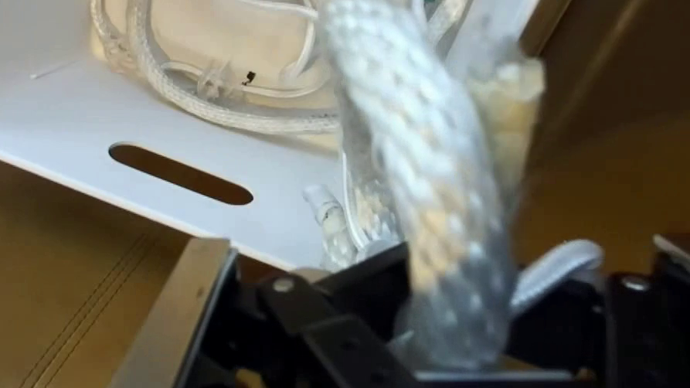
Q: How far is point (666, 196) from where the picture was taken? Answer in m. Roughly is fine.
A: Its depth is about 0.45 meters.
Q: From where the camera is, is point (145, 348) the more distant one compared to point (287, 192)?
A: Nope
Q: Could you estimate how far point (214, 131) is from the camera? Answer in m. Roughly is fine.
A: 0.42 meters.
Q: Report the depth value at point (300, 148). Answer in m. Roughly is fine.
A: Estimated at 0.44 meters.
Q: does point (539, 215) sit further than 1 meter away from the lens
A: Nope
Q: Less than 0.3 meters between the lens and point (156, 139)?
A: Nope
